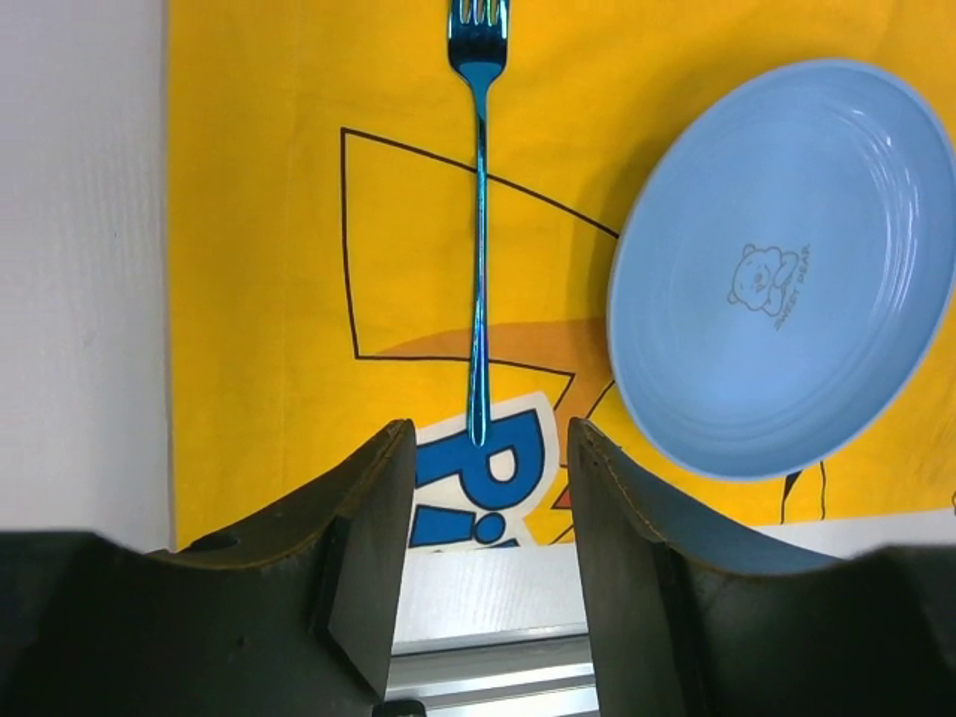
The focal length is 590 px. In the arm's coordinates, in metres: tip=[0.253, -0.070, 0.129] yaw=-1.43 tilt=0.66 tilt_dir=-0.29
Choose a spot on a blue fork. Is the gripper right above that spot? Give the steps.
Blue fork: pixel (480, 30)
Going straight down, the gripper lands at: (413, 335)
Offset right in the picture ≈ 0.030 m
Offset up in the picture ≈ 0.119 m
Picture right, in the arm's axes = (cos(yaw), sin(yaw)) = (cos(-1.43), sin(-1.43)) = (0.140, -0.990)
Picture up, in the arm's axes = (-sin(yaw), cos(yaw)) = (0.990, 0.140)
Move = offset right × picture right + offset up × picture up = 0.030 × (0.140, -0.990) + 0.119 × (0.990, 0.140) = (0.122, -0.013) m
New position = tip + move = (0.253, -0.070) + (0.122, -0.013) = (0.375, -0.083) m
Length of the move = √(0.122² + (-0.013)²) = 0.123 m
Lined up (within 0.02 m)? 0.123 ≥ 0.02, so no
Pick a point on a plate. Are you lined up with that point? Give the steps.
Plate: pixel (781, 277)
Going straight down, the gripper lands at: (413, 335)
Offset right in the picture ≈ 0.188 m
Offset up in the picture ≈ 0.017 m
Picture right, in the arm's axes = (cos(yaw), sin(yaw)) = (cos(-1.43), sin(-1.43)) = (0.140, -0.990)
Picture up, in the arm's axes = (-sin(yaw), cos(yaw)) = (0.990, 0.140)
Move = offset right × picture right + offset up × picture up = 0.188 × (0.140, -0.990) + 0.017 × (0.990, 0.140) = (0.043, -0.184) m
New position = tip + move = (0.253, -0.070) + (0.043, -0.184) = (0.296, -0.254) m
Length of the move = √(0.043² + (-0.184)²) = 0.189 m
Lined up (within 0.02 m)? 0.189 ≥ 0.02, so no
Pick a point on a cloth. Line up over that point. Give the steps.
Cloth: pixel (323, 126)
Going straight down, the gripper lands at: (413, 335)
Offset right in the picture ≈ -0.031 m
Offset up in the picture ≈ 0.084 m
Picture right, in the arm's axes = (cos(yaw), sin(yaw)) = (cos(-1.43), sin(-1.43)) = (0.140, -0.990)
Picture up, in the arm's axes = (-sin(yaw), cos(yaw)) = (0.990, 0.140)
Move = offset right × picture right + offset up × picture up = -0.031 × (0.140, -0.990) + 0.084 × (0.990, 0.140) = (0.079, 0.042) m
New position = tip + move = (0.253, -0.070) + (0.079, 0.042) = (0.332, -0.028) m
Length of the move = √(0.079² + 0.042²) = 0.089 m
Lined up before the move (within 0.02 m)? 0.089 ≥ 0.02, so no
